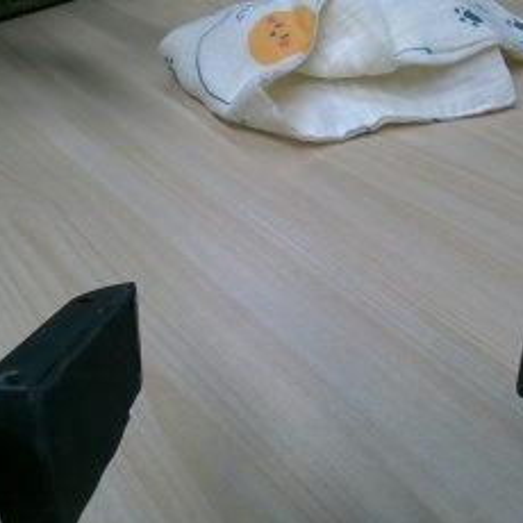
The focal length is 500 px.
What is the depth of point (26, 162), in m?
0.230
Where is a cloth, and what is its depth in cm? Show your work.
Location: (310, 69)
Opposite edges: (171, 70), (505, 70)
Span in pixels = 505 - 171 = 334 px
Physical span ~ 16.9 cm
Depth = focal length * physical span / span in pixels = 500 * 16.9 / 334 = 25.3 cm
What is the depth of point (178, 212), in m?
0.203
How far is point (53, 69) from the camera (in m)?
0.290
